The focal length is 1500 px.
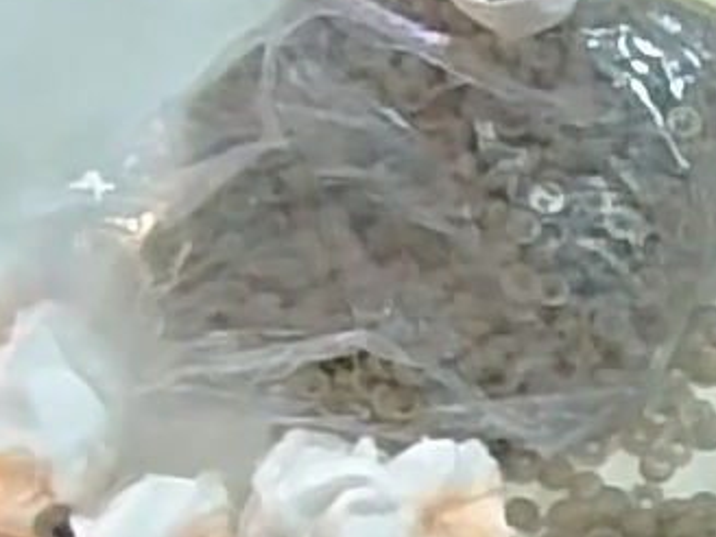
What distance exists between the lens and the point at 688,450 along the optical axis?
0.37m

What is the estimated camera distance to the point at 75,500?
34.7 cm

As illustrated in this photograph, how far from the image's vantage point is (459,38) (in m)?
0.40

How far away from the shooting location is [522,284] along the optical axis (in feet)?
1.24

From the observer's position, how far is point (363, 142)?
40.0 centimetres

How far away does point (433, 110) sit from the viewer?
39.9 cm

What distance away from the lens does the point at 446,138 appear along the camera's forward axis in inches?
15.55

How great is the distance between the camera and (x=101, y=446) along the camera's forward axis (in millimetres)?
360

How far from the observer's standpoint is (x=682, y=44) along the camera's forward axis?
39.7cm

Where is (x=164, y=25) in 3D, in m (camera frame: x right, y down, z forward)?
(-0.063, -0.080, 0.507)

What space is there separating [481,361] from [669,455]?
0.05 metres

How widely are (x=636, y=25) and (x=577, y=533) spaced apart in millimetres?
138

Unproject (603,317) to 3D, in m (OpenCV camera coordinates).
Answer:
(0.061, 0.012, 0.371)

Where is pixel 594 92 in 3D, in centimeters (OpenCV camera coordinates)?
(6.2, -4.6, 39.2)
